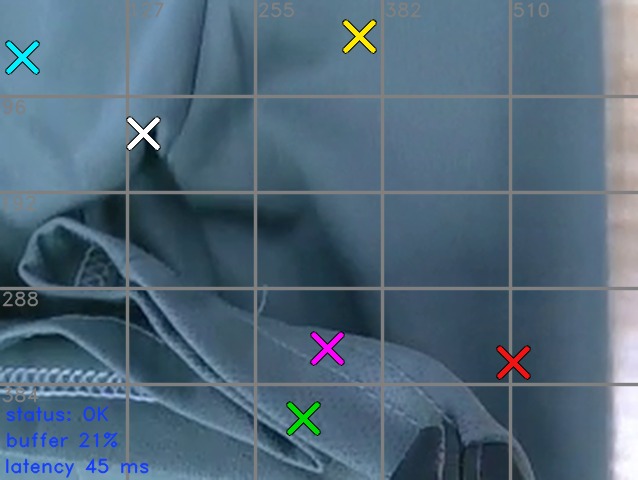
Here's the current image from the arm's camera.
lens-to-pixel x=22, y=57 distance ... 9.3 inches.
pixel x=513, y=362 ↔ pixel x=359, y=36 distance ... 3.2 inches.
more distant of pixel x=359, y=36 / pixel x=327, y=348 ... Pixel x=359, y=36.
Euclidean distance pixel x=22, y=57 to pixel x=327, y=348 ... 4.5 inches.
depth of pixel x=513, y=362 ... 8.1 inches.
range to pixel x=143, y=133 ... 8.8 inches.
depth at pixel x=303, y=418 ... 6.5 inches.
